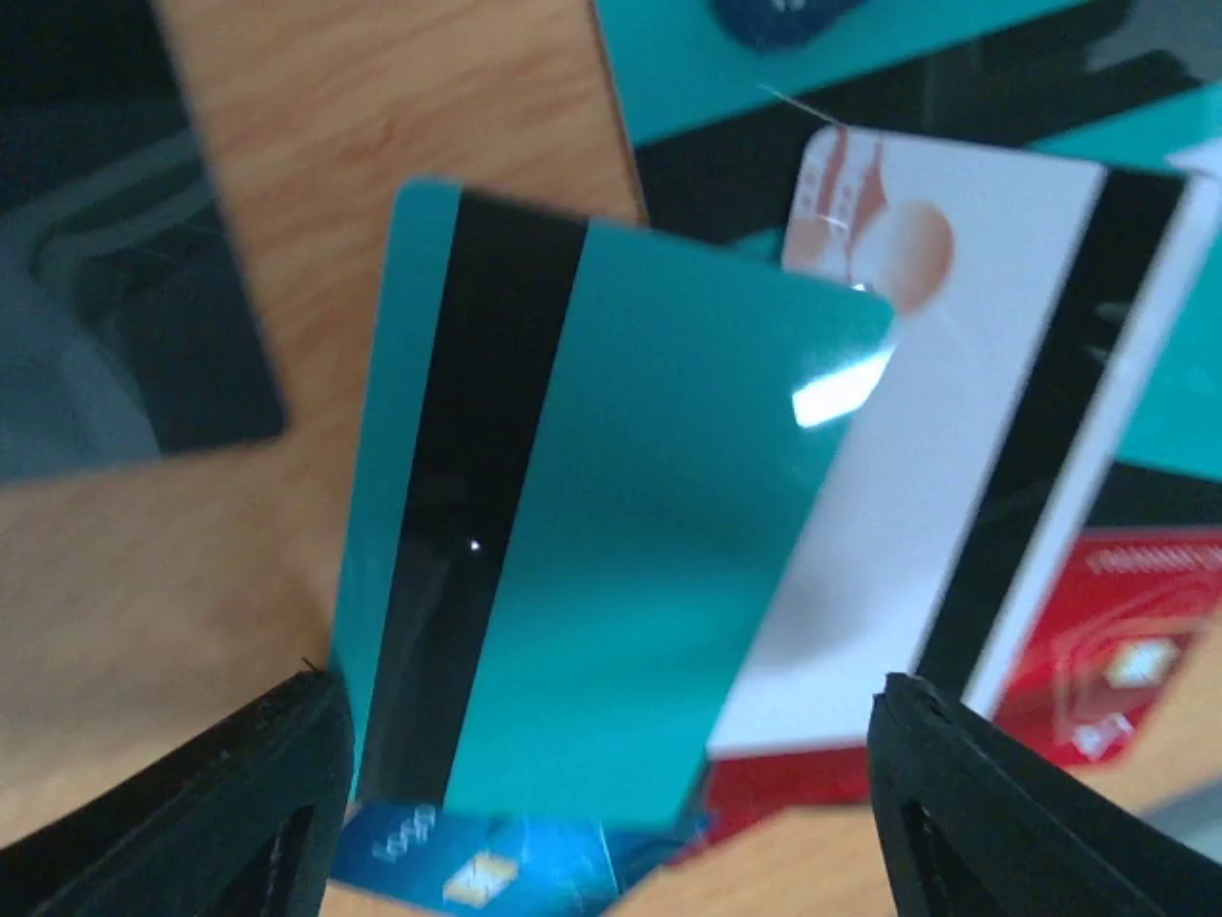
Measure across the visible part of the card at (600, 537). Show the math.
Real size ≈ 5.5 cm
Edge pixels: (356, 480), (778, 580)
Size in the image = √((778 − 356)² + (580 − 480)²) = 434 px
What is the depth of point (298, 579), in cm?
8.8
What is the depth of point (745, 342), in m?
0.082
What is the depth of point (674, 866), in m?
0.130
